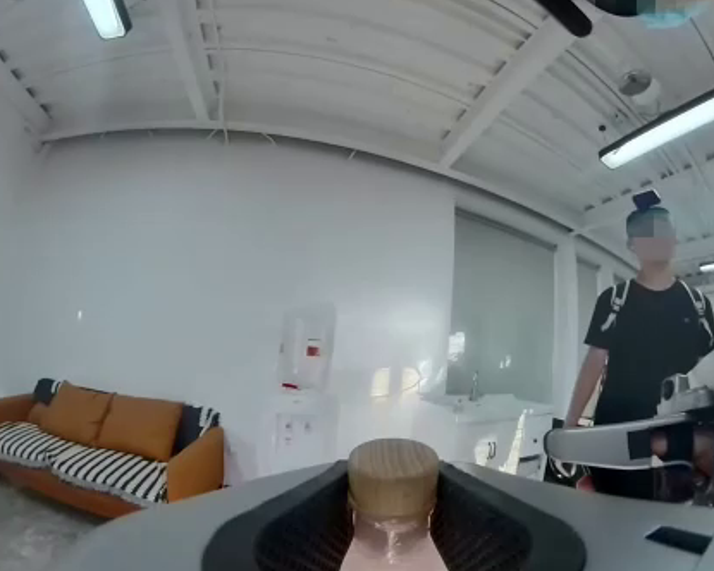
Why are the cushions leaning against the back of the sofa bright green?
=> They aren't green; the cushions leaning on the sofa's back are orange-brown.
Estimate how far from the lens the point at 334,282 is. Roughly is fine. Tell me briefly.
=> 6 feet or so.
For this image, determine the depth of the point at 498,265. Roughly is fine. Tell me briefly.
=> 8 feet, roughly.
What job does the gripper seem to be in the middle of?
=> It seems to be holding or handling a bottle-like container with a wooden top, though the exact task isn't clear.
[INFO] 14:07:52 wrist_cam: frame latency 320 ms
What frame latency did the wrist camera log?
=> The wrist camera logged a frame latency of 320 ms.
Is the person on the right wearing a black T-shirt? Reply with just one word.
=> Yes
